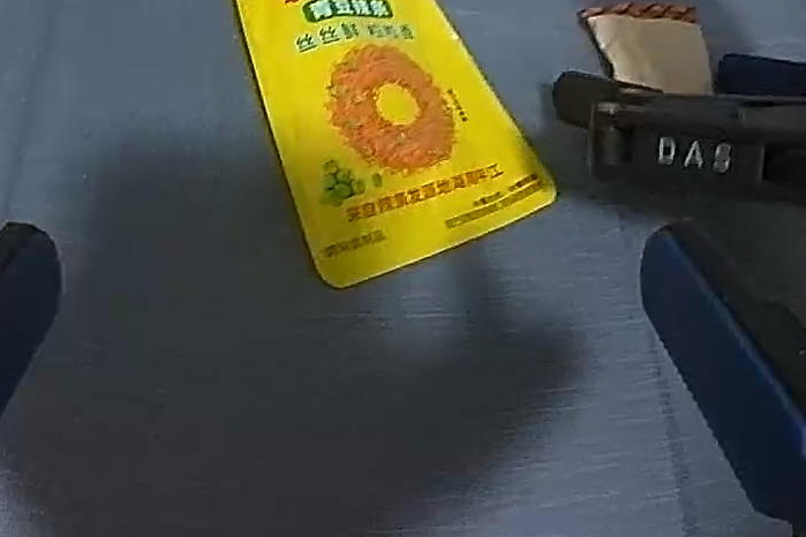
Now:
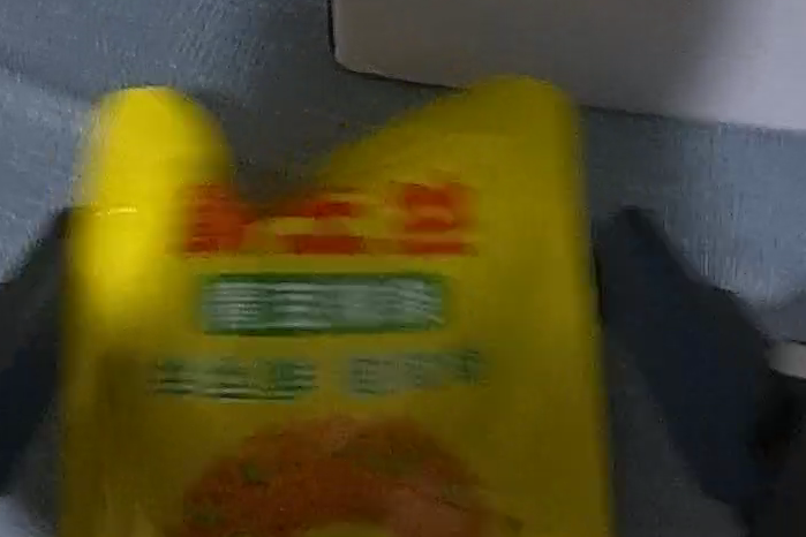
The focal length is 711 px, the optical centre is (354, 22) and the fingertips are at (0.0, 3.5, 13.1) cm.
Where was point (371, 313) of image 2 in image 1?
[367, 9]
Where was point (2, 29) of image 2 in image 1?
out of view
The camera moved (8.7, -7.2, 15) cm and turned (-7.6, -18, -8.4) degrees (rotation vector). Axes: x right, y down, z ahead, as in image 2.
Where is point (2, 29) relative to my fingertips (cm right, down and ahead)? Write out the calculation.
Same point in image 1: out of view, so can't triangulate
Estimated depth: about 14.2 cm
Right of the camera: about -7.7 cm
Down from the camera: about 0.2 cm
From the fingertips = (right, down, depth) - fingertips = (-7.7, 0.2, 14.2) - (0.0, 3.5, 13.1) = (-7.7, -3.3, 1.1) cm
Between the fingers? no
